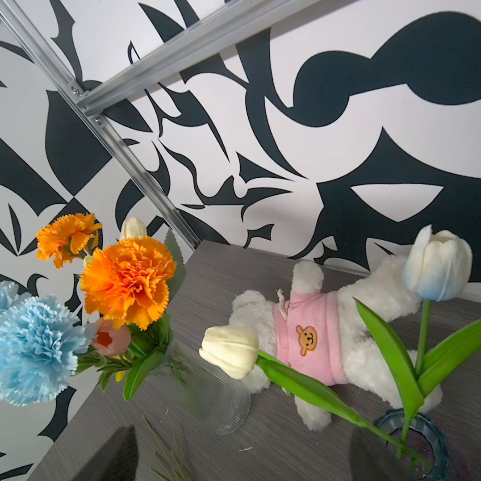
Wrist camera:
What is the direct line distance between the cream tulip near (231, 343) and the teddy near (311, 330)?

Around 9 in.

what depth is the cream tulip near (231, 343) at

About 8 in.

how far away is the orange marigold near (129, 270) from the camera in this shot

Around 9 in.

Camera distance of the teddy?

Its depth is about 16 in.

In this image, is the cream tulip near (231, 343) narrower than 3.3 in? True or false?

true

